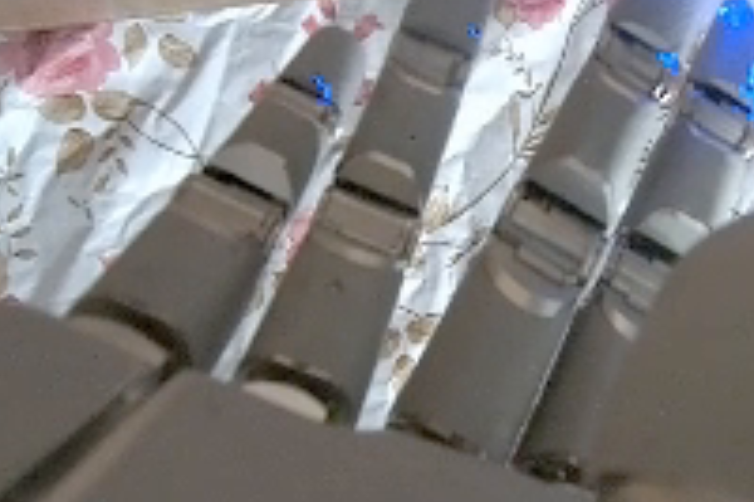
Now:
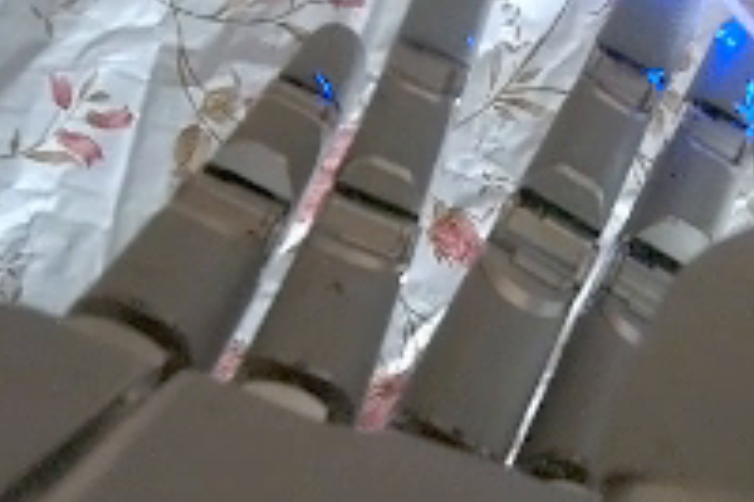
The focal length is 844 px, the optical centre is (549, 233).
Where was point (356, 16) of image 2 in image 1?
hidden
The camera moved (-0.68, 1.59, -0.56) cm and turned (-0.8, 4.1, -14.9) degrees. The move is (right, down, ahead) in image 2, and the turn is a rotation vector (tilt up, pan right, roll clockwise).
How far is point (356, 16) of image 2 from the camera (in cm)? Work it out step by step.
Same point in image 1: hidden, so can't triangulate
Estimated depth ~ 52.2 cm
